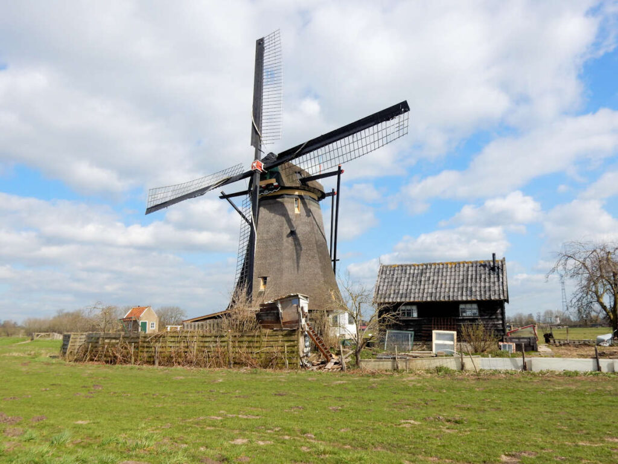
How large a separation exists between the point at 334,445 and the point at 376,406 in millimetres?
3826

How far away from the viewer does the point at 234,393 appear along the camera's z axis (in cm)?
1388

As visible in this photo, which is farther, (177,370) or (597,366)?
(177,370)

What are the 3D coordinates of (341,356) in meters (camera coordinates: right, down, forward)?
(1.39, 5.26, 18.89)

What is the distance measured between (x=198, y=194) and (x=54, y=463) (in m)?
24.6

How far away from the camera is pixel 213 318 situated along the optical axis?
90.2 ft

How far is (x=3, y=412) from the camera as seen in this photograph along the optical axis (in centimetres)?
1032

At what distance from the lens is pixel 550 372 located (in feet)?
52.6

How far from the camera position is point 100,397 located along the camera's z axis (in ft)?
42.4

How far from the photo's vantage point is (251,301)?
2598 centimetres

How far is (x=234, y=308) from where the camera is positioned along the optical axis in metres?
24.4

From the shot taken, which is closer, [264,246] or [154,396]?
[154,396]

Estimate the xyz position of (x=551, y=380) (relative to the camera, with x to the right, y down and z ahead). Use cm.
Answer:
(805, 491, 1477)

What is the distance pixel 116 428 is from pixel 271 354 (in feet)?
39.0

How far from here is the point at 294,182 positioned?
29.6 m

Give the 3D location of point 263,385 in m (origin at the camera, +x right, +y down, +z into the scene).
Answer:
(-1.57, 5.28, 15.30)

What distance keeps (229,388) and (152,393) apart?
8.08 feet

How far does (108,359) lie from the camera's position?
2356cm

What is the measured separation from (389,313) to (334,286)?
6.65 m

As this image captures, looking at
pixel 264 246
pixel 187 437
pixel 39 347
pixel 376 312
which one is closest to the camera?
pixel 187 437

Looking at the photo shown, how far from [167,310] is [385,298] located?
201 ft

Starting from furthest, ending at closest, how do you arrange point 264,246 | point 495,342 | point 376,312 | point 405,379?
point 264,246
point 495,342
point 376,312
point 405,379

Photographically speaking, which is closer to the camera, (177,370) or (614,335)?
(177,370)
